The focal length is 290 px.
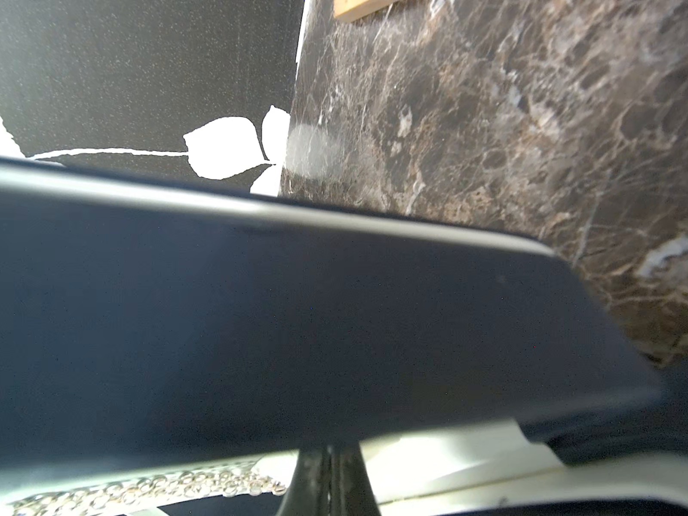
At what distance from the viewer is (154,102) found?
26.6 cm

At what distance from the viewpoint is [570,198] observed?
0.382 feet

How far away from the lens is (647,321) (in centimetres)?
10.2

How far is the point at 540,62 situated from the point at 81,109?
33.9 centimetres

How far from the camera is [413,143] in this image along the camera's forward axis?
17.8 cm

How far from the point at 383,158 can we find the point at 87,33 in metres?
0.249

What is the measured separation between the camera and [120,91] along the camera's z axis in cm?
24.9

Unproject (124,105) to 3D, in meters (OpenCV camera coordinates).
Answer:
(-0.203, -0.131, 0.257)

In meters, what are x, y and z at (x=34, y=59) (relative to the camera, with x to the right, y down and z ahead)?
(-0.241, -0.144, 0.213)

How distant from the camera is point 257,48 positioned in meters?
0.274

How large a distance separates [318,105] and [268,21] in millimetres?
85

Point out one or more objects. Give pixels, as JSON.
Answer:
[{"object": "dark lid", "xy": [275, 334]}, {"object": "chain", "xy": [149, 489]}]

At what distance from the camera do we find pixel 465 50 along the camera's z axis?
5.71 inches

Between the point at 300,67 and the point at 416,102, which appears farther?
the point at 300,67

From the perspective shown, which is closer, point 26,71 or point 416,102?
point 416,102

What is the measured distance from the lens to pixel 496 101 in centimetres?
13.6

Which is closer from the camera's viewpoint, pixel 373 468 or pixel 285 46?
pixel 373 468

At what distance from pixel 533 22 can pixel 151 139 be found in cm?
31.8
